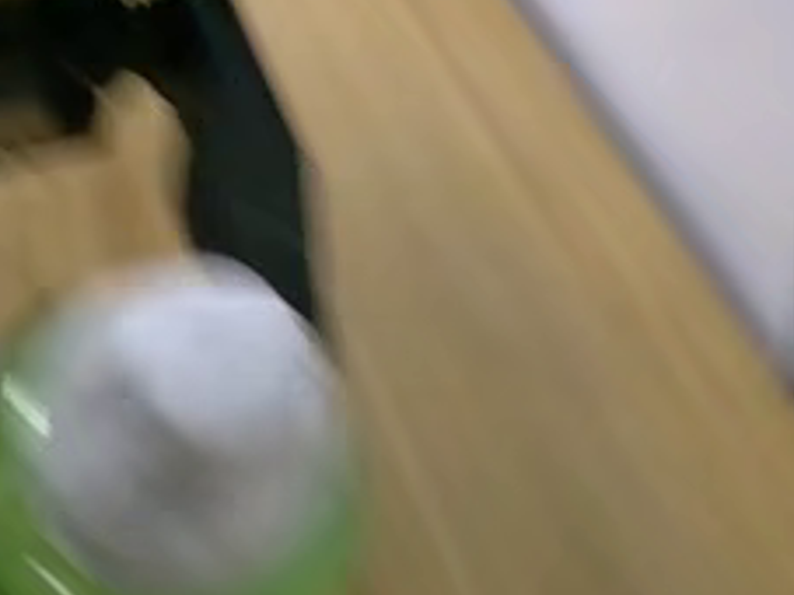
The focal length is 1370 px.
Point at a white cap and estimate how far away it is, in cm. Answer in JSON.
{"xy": [187, 460], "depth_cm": 14.4}
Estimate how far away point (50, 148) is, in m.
0.223
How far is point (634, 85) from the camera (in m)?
0.469
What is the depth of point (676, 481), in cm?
35.5
